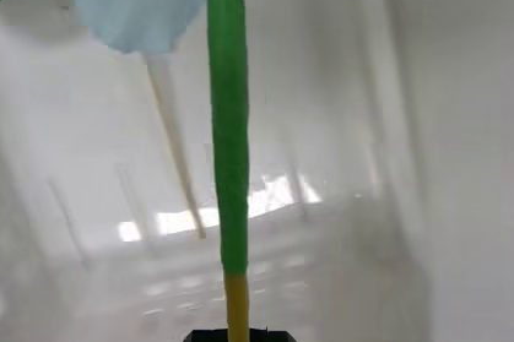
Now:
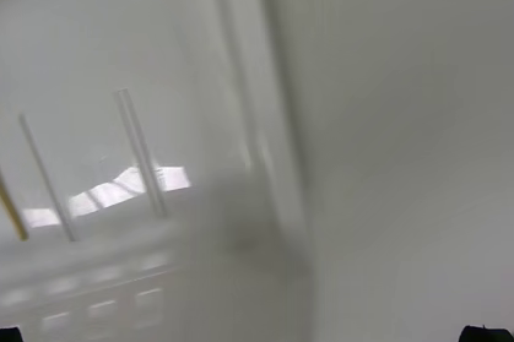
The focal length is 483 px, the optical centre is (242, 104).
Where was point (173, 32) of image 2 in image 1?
[319, 81]
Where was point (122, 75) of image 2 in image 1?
[279, 114]
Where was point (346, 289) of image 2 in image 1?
[454, 295]
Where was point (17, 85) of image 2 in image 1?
[205, 121]
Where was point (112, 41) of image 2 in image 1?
[274, 88]
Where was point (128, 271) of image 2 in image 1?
[276, 266]
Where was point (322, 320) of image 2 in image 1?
[431, 321]
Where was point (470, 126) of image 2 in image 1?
out of view
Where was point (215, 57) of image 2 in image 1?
[350, 100]
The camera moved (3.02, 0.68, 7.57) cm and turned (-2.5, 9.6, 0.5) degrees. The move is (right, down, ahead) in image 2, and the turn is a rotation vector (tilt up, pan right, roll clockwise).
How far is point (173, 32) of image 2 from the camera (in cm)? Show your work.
In image 1: (319, 81)
Lens distortion: small
With the camera's turn undone = (319, 81) rotated by (2.5, -9.6, -0.5) degrees = (237, 60)
Parallax in x = 237 − 173 = 64 px
Pixels from centre = 237 − 242 = -5 px
Depth = (focal length × move right − pixels from centre × move ahead) ÷ parallax = (483 × 3.02 − (-5) × 7.57) ÷ 64 = (1458.66 − (-37.85)) ÷ 64 = 1496.51 ÷ 64 = 23.4 cm
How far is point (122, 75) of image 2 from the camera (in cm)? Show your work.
In image 1: (279, 114)
Lens distortion: small
With the camera's turn undone = (279, 114) rotated by (2.5, -9.6, -0.5) degrees = (198, 93)
Parallax in x = 198 − 122 = 76 px
Pixels from centre = 198 − 242 = -44 px
Depth = (focal length × move right − pixels from centre × move ahead) ÷ parallax = (483 × 3.02 − (-44) × 7.57) ÷ 76 = (1458.66 − (-333.08)) ÷ 76 = 1791.74 ÷ 76 = 23.6 cm
